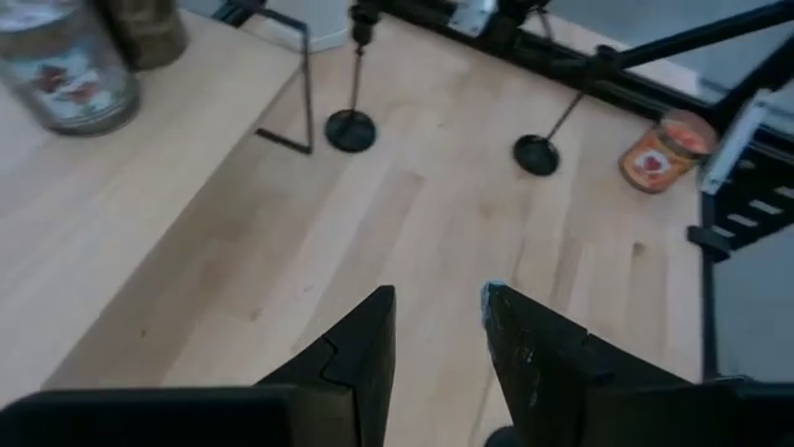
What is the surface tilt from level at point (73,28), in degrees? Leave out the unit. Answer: 88
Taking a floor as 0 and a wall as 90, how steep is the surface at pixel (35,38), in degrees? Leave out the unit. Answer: 88
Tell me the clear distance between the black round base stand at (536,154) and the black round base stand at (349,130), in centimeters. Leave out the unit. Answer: 19.3
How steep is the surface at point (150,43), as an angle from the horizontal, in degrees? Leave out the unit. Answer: 90
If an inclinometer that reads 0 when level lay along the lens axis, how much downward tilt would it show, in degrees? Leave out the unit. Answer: 59
